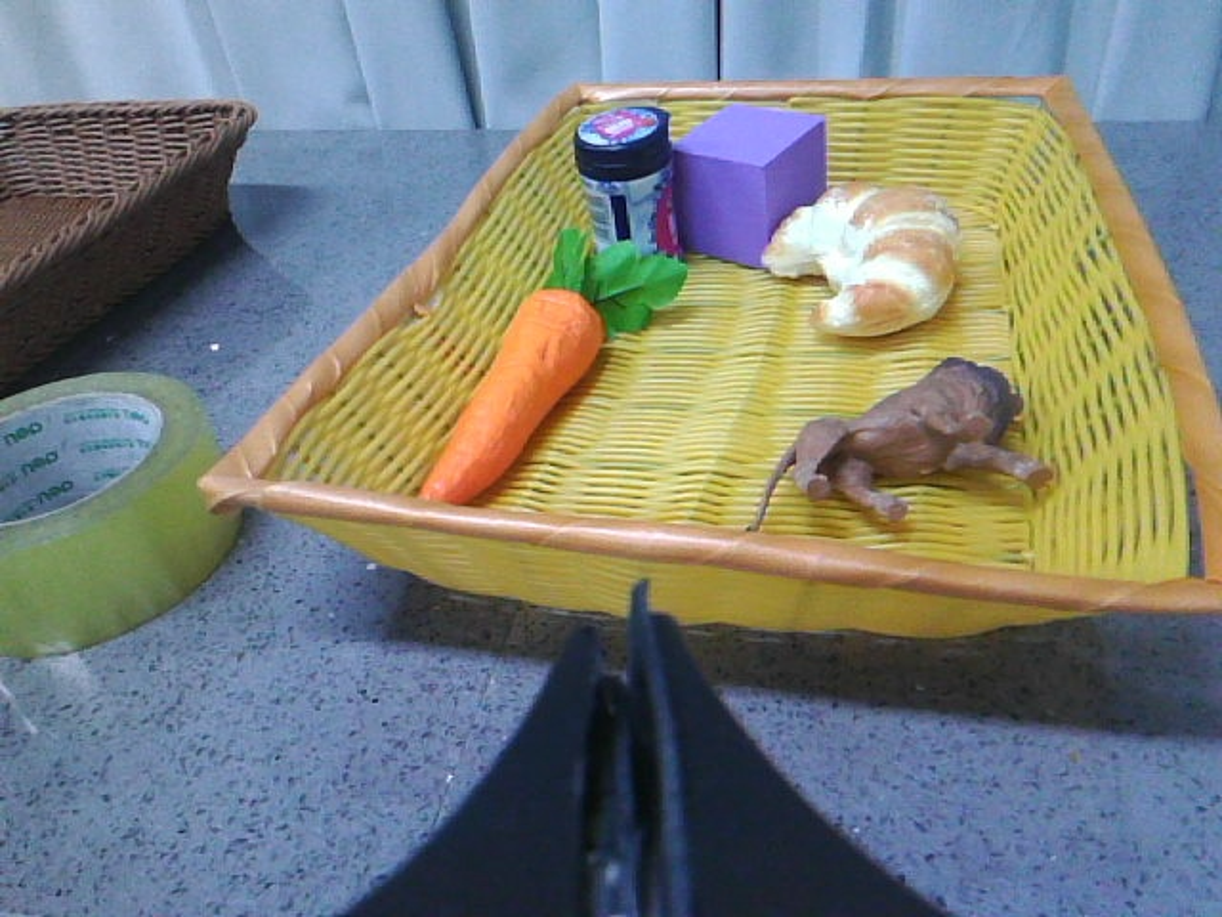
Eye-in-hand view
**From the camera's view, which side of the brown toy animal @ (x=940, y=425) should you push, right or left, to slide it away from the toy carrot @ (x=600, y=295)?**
left

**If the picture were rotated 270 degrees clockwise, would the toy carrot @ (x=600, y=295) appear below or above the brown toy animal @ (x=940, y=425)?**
below

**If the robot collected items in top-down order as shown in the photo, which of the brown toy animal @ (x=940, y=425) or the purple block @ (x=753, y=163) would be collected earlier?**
the purple block

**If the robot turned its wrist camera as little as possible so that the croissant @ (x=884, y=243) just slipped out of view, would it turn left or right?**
left

